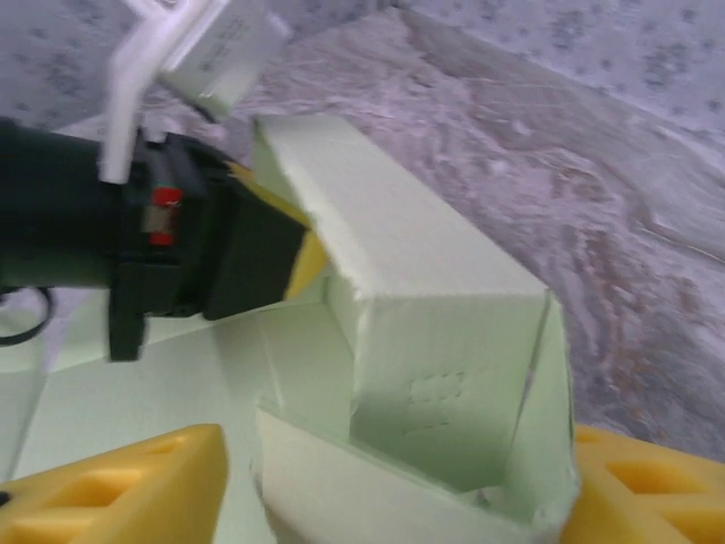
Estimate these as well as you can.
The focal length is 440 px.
pixel (77, 73) camera depth = 20.2 inches
nearest to cam (pixel (247, 145)|pixel (667, 186)) = pixel (667, 186)
pixel (667, 186) → pixel (553, 483) length = 15.5 inches
distance from camera to pixel (325, 261) = 8.1 inches
camera-to-pixel (553, 483) distance = 3.0 inches
Distance (pixel (325, 261), pixel (573, 381)) = 6.9 inches
camera depth of pixel (573, 381) = 10.7 inches
